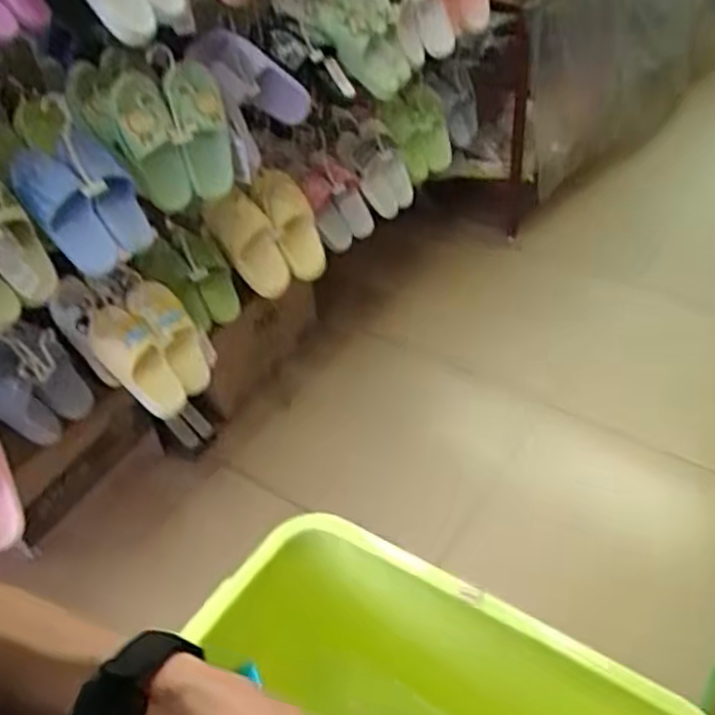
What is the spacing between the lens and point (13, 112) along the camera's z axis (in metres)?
1.21

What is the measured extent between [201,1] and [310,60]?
28.2 cm

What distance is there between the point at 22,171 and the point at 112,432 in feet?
2.28

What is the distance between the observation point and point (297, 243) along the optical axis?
1602mm

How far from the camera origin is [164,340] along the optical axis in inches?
55.54

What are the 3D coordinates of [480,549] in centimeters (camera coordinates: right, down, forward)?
(34.2, 53.2, 206.4)

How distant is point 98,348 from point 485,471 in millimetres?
1164

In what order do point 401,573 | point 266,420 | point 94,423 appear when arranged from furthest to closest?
1. point 266,420
2. point 94,423
3. point 401,573

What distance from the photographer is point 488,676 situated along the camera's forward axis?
796 mm

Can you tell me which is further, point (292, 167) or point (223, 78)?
point (292, 167)

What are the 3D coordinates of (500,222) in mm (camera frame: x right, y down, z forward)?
(429, -405, 2233)

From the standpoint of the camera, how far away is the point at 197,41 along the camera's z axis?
4.232 ft

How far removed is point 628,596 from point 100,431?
1.32 meters

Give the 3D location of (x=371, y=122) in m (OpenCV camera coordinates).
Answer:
(0.033, -0.565, 1.793)

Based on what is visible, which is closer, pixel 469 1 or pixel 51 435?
pixel 51 435

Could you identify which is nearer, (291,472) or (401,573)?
(401,573)

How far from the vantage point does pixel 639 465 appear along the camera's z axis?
6.203 feet

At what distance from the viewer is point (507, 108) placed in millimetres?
2692

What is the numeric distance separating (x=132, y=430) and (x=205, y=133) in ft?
2.45

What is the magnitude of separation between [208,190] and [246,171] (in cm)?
11.1

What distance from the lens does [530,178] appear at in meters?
2.43

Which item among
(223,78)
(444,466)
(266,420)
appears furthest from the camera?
(444,466)

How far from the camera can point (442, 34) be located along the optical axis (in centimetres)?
164.3
